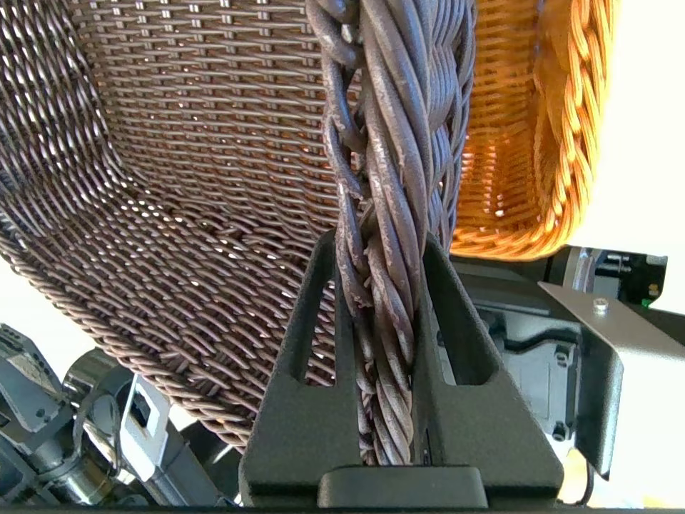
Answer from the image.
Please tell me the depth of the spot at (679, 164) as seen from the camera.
27.2 centimetres
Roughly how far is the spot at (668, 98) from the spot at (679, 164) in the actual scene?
3.8 centimetres
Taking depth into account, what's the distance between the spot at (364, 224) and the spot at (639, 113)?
22.7 centimetres
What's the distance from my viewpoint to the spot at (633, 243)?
29.8 centimetres
